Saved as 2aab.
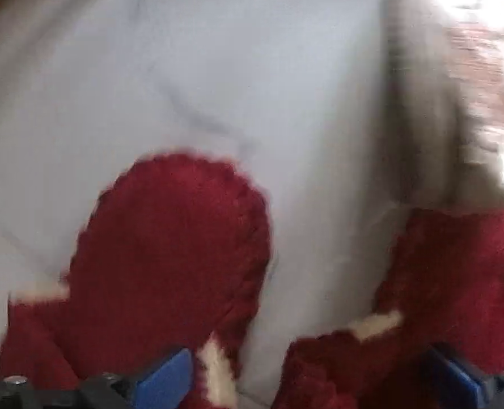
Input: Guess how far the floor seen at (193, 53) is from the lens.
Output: approx. 10.4 in
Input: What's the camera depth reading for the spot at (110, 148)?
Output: approx. 9.8 in
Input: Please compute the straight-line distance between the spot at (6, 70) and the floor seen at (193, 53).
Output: approx. 6.6 in
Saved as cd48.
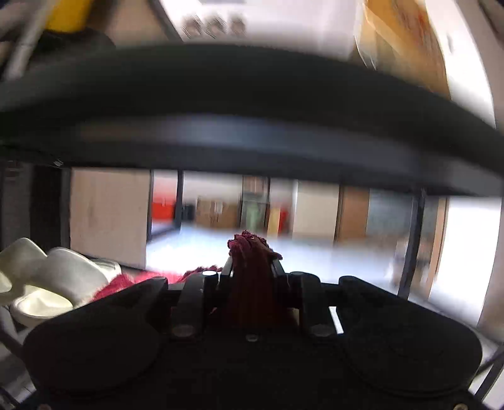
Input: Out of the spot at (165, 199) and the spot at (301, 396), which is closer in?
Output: the spot at (301, 396)
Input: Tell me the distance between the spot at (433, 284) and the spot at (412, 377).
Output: approx. 49.2 in
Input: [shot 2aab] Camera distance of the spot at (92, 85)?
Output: approx. 10.6 in
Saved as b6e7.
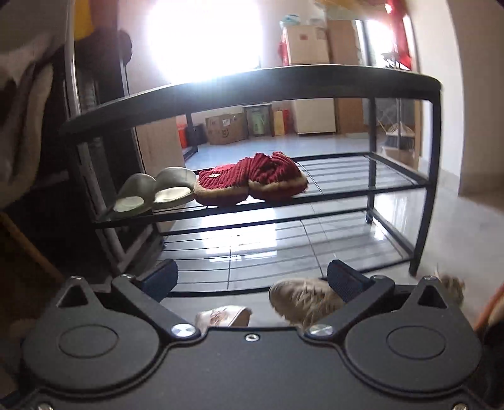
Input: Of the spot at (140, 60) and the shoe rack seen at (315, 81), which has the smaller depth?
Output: the shoe rack seen at (315, 81)
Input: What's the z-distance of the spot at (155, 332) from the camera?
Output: approx. 2.1 in
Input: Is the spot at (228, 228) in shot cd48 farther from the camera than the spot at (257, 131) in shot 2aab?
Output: yes
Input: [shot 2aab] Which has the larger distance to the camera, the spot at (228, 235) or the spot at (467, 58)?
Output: the spot at (228, 235)
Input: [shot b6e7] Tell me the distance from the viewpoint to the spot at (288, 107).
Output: approx. 110.5 in
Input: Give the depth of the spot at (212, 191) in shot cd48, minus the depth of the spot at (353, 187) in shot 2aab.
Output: 101.8 in
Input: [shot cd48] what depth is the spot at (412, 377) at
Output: approx. 1.3 in
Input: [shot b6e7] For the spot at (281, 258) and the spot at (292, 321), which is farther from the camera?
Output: the spot at (281, 258)
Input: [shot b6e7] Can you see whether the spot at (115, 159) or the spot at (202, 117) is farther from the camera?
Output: the spot at (202, 117)
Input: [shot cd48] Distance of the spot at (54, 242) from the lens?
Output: approx. 14.8 in
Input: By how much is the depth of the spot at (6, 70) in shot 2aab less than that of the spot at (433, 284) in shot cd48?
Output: 22.8 in
